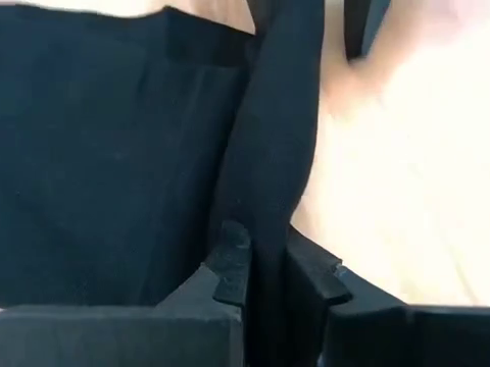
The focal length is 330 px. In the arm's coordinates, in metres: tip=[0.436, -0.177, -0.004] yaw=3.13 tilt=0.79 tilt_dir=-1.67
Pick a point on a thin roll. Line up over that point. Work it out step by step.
Thin roll: pixel (274, 153)
Going straight down, the gripper lands at: (261, 244)
Error right in the image ≈ 0.001 m
Error up in the image ≈ 0.023 m
Image right, in the arm's axes = (cos(yaw), sin(yaw)) = (cos(3.13), sin(3.13)) = (-1.000, 0.012)
Image up, in the arm's axes = (-sin(yaw), cos(yaw)) = (-0.012, -1.000)
Move = error right * image right + error up * image up = 0.001 * (-1.000, 0.012) + 0.023 * (-0.012, -1.000) = (-0.001, -0.023) m
Goal = tip + move = (0.436, -0.177) + (-0.001, -0.023) = (0.435, -0.200) m
Distance to move = sqrt((-0.001)^2 + (-0.023)^2) = 0.023 m
Lined up before the move (within 0.02 m)? 0.023 >= 0.02, so no
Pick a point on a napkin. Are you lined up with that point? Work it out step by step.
Napkin: pixel (55, 153)
Going straight down, the gripper lands at: (261, 244)
Error right in the image ≈ -0.071 m
Error up in the image ≈ 0.029 m
Image right, in the arm's axes = (cos(yaw), sin(yaw)) = (cos(3.13), sin(3.13)) = (-1.000, 0.012)
Image up, in the arm's axes = (-sin(yaw), cos(yaw)) = (-0.012, -1.000)
Move = error right * image right + error up * image up = -0.071 * (-1.000, 0.012) + 0.029 * (-0.012, -1.000) = (0.071, -0.030) m
Goal = tip + move = (0.436, -0.177) + (0.071, -0.030) = (0.507, -0.207) m
Distance to move = sqrt(0.071^2 + (-0.030)^2) = 0.077 m
Lined up (within 0.02 m)? 0.077 >= 0.02, so no
